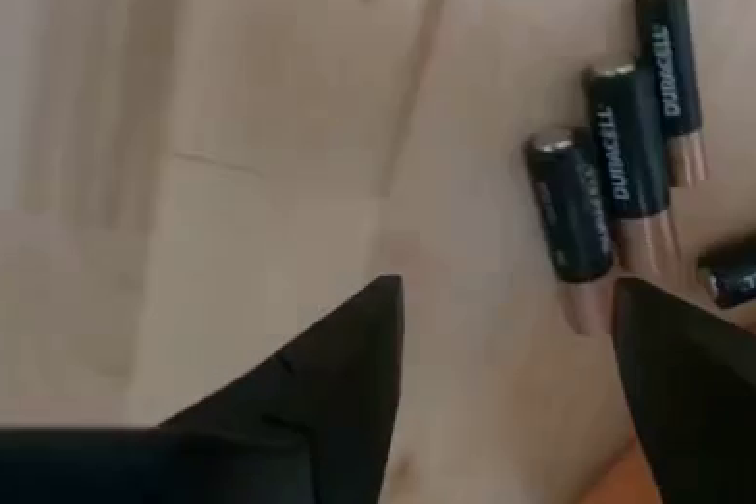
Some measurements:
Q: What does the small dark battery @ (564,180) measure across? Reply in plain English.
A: Close to 1.4 cm.
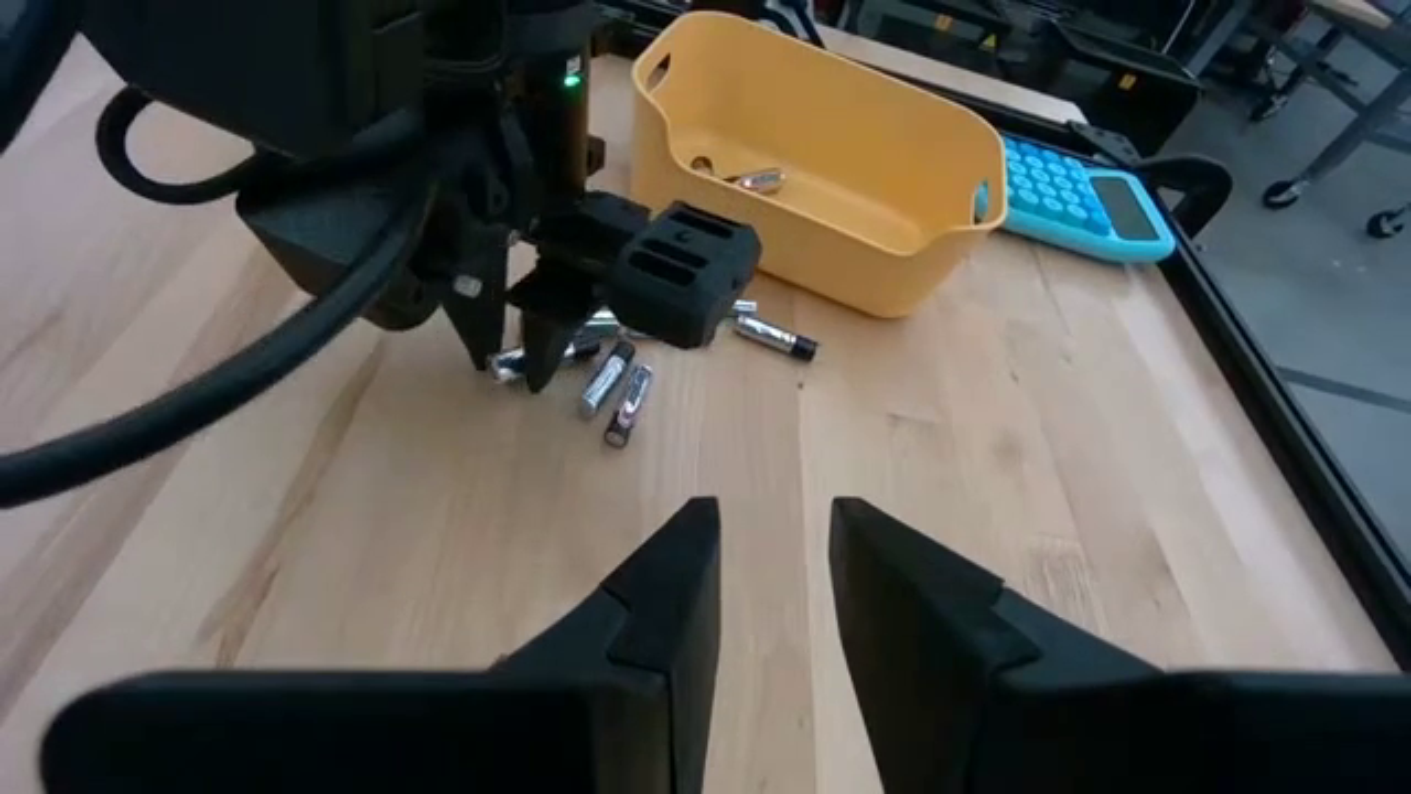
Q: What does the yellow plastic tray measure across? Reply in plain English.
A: Close to 18.7 cm.
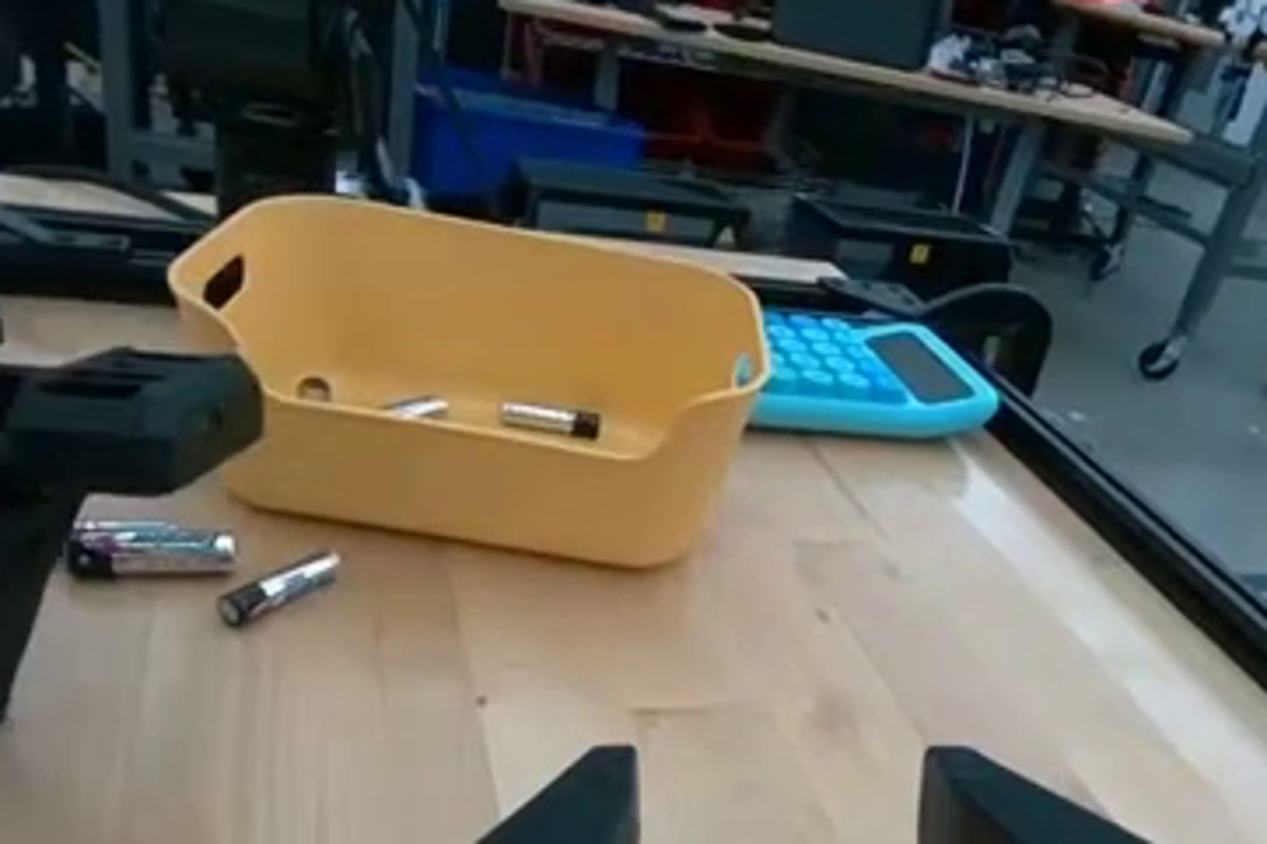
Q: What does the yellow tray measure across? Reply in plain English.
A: Close to 19.2 cm.
